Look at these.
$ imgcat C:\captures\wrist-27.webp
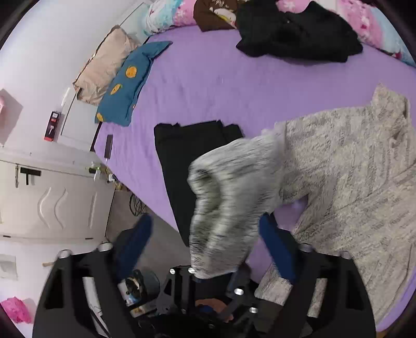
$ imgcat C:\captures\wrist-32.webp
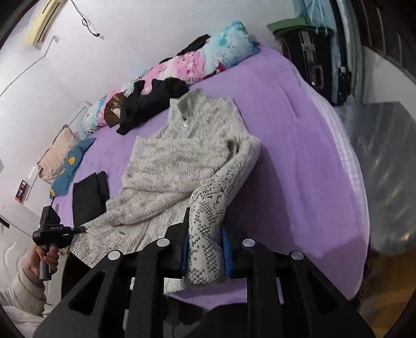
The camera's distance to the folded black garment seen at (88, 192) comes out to 0.623 m.
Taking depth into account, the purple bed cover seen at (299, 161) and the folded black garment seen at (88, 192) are 0.834 m apart.
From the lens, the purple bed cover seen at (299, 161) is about 0.263 m away.
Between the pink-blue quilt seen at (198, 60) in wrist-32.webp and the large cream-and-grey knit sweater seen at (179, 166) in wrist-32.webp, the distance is 0.805 m.
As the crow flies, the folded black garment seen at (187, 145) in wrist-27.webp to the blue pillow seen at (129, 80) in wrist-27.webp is 0.712 m.
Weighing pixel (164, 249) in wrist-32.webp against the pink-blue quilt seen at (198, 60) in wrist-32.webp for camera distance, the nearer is pixel (164, 249) in wrist-32.webp.
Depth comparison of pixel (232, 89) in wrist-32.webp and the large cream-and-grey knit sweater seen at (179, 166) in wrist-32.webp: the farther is pixel (232, 89) in wrist-32.webp.
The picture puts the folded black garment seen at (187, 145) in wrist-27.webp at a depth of 0.502 m.
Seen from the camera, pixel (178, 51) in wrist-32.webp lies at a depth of 1.046 m.
